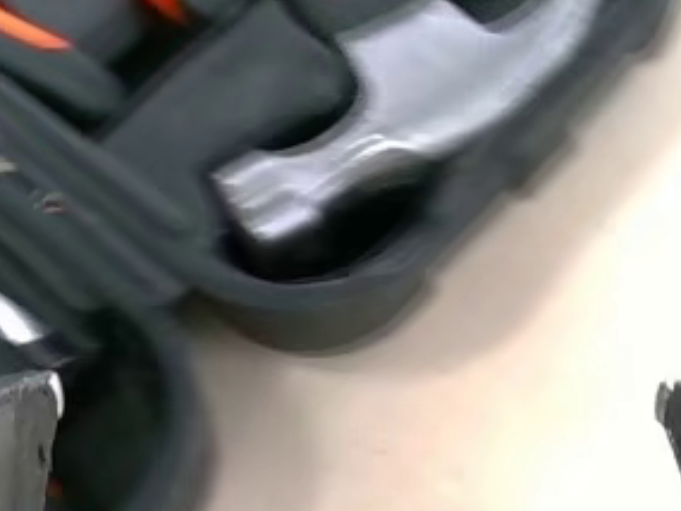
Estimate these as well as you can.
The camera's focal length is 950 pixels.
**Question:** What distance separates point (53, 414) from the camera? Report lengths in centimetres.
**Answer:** 10.3 centimetres

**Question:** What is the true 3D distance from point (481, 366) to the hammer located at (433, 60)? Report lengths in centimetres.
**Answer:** 6.0 centimetres

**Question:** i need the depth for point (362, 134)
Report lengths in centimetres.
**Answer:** 18.0 centimetres

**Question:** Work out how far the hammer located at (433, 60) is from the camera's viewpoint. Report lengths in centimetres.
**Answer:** 19.1 centimetres

